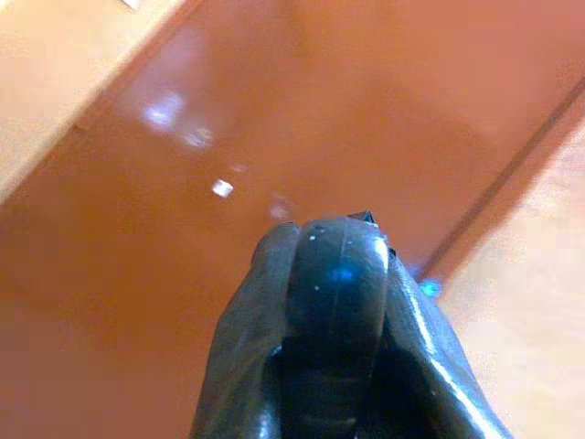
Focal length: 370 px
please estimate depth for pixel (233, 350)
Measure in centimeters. Pixel (233, 350) sits about 6.2 centimeters away.
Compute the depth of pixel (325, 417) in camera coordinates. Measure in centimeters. Approximately 6.1 centimeters.
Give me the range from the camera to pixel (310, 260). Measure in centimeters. Estimated at 6.2 centimeters.
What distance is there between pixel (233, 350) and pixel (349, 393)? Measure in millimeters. My estimate is 20 millimeters.
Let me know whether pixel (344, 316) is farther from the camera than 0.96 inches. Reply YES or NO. YES
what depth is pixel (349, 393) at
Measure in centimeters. I'd estimate 6.0 centimeters.
